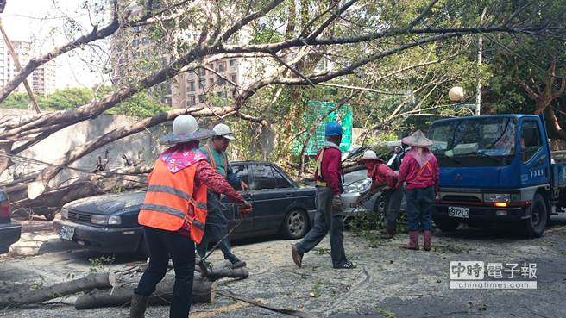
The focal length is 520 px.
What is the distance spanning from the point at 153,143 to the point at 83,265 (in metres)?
6.55

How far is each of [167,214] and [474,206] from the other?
6.22m

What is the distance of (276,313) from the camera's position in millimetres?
4797

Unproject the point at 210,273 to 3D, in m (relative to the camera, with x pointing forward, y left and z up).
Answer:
(5.50, 0.77, -1.22)

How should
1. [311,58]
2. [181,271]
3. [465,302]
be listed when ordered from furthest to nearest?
[311,58], [465,302], [181,271]

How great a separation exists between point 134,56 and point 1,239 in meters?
5.45

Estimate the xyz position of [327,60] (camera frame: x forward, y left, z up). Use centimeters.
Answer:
(1197, -102, 227)

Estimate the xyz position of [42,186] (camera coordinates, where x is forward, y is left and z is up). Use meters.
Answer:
(9.68, 4.48, -0.52)

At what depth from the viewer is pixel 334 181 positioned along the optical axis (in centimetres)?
640

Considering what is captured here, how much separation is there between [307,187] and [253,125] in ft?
12.2

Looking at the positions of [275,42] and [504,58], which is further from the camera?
[504,58]

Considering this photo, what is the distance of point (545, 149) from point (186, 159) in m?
7.48

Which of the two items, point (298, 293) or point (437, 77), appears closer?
point (298, 293)

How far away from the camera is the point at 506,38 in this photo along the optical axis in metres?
9.20

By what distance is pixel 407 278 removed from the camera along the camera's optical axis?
20.4ft

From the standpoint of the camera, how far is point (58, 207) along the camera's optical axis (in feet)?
32.8

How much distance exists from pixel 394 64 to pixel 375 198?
163 inches

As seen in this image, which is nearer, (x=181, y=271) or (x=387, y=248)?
(x=181, y=271)

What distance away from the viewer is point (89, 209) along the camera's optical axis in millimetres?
7195

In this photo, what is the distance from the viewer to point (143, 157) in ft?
43.8

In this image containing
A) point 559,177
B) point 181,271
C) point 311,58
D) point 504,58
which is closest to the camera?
point 181,271

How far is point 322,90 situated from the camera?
12.7 metres

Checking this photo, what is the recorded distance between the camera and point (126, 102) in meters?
10.7
